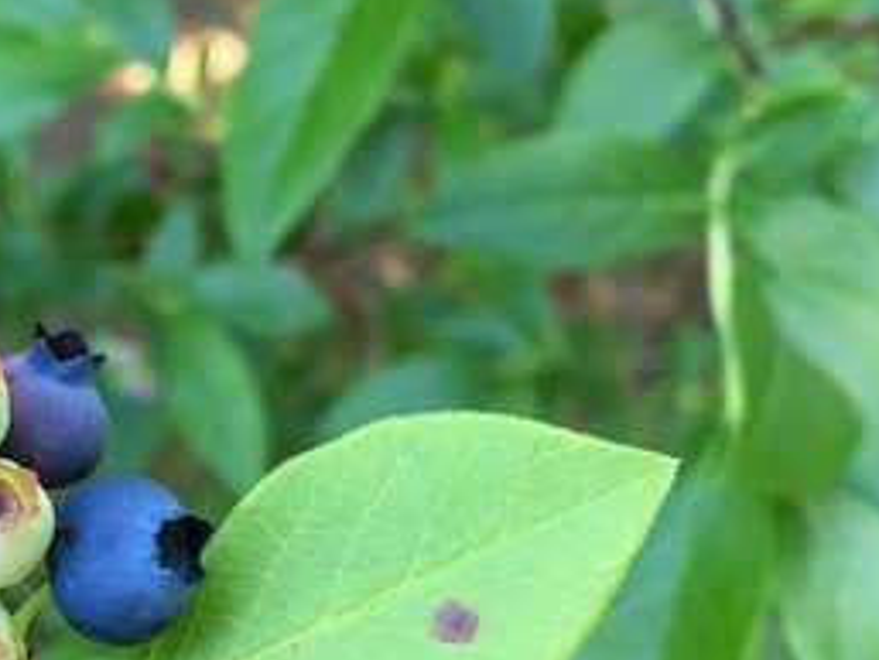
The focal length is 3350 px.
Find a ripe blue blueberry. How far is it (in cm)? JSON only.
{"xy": [124, 559], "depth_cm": 21.9}
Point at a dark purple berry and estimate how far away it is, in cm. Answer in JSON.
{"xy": [56, 408], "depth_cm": 22.4}
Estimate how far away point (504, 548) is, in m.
0.220
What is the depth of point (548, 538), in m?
0.218
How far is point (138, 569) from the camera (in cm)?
21.9
